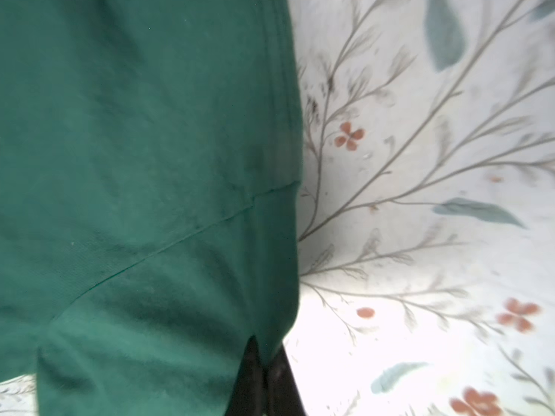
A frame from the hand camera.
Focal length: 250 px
1. Tell me how far it is between the point at x=76, y=136 and the point at x=385, y=308. I need it in centimeters. Answer in JSON.
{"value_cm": 16.6}
2. Work out how far the point at x=76, y=136 is from the camera's viewpoint. I need it in centimeters. Answer in JSON.
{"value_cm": 11.5}
3. Please report the distance between the lens and the point at x=385, y=308. I need it in centimeters. Answer in JSON.
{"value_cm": 12.4}
4. Need to know how much deeper the point at x=14, y=368 is than the point at x=344, y=58. I need it in centimeters. Answer in JSON.
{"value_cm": 5.9}
5. What's the camera's distance to the point at x=541, y=226 in centimeters? Answer in JSON.
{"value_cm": 10.7}
6. How much distance separates the camera from the point at x=272, y=334 in centimeters? Answer in JSON.
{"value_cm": 9.3}
7. For this image, is the point at x=466, y=208 less than 20 centimetres away from the camera? Answer in JSON.
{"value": true}
